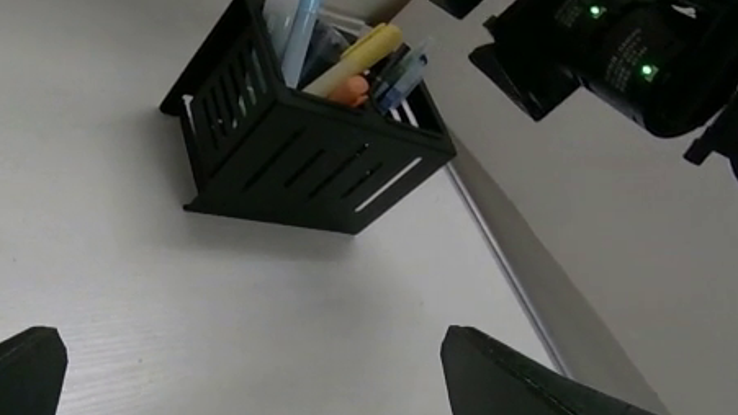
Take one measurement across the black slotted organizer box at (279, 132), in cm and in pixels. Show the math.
Real span ≈ 21.1 cm
Endpoints: (178, 79), (401, 197)
Span in pixels = √((401 - 178)² + (197 - 79)²) = 252 px
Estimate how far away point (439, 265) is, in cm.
66.9
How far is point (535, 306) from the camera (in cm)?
77.9
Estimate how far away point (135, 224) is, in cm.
45.8
